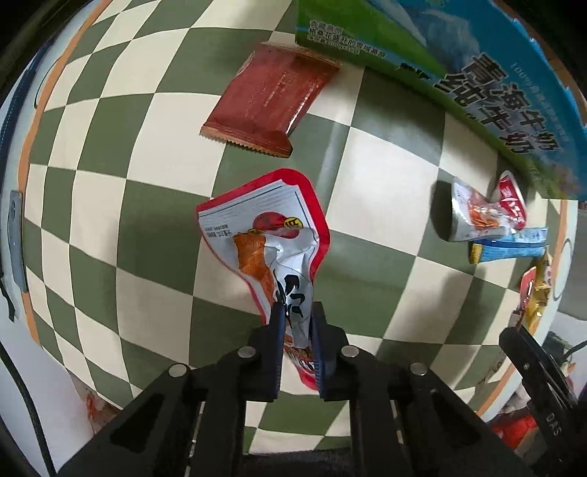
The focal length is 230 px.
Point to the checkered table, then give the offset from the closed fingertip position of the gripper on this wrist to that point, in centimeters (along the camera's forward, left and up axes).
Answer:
[109,228], offset (1.4, 16.1, 5.2)

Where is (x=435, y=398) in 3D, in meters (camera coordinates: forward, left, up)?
(0.048, -0.043, -0.046)

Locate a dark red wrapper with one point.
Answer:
(271, 102)

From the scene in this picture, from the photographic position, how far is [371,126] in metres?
0.14

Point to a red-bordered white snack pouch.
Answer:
(271, 235)

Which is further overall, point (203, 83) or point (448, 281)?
point (448, 281)

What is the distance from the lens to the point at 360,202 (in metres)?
0.15

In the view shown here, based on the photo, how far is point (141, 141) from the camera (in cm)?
13.2

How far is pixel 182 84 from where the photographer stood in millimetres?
125

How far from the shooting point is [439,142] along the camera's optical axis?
145mm

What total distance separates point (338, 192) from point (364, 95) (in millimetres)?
82

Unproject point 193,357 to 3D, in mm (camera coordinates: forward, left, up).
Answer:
(173, 94, -100)

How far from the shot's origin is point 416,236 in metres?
0.16

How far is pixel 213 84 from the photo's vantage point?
12.8cm

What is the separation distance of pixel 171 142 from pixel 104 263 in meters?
0.13

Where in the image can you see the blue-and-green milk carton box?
(477, 80)

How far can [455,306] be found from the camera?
177mm

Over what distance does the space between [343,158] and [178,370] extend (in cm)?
15.3
